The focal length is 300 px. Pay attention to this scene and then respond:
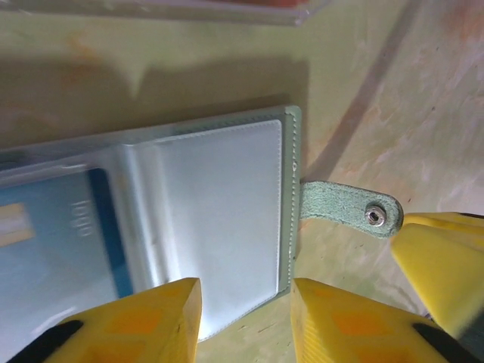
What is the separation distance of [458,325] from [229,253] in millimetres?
87

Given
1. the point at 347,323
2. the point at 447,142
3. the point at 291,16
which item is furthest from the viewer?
the point at 447,142

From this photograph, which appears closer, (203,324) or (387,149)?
(203,324)

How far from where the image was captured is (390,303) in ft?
0.935

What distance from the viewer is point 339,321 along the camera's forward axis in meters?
0.067

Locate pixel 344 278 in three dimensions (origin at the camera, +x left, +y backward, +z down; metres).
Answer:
(-0.074, -0.214, 0.070)

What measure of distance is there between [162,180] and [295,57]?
3.04 inches

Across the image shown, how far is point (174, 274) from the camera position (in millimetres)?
116

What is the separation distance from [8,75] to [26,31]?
12 mm

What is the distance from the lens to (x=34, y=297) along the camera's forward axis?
87mm

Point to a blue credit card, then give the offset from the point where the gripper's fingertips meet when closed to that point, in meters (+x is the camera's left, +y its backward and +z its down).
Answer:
(53, 242), offset (0.056, 0.010, -0.012)

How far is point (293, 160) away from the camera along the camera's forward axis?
137 millimetres

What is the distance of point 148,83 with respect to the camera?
0.097 meters

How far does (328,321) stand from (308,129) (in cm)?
9.9

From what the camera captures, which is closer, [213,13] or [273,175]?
[213,13]

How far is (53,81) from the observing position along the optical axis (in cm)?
8.2

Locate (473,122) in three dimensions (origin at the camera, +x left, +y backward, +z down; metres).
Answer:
(-0.209, -0.265, -0.053)

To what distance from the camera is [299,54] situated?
0.128 m
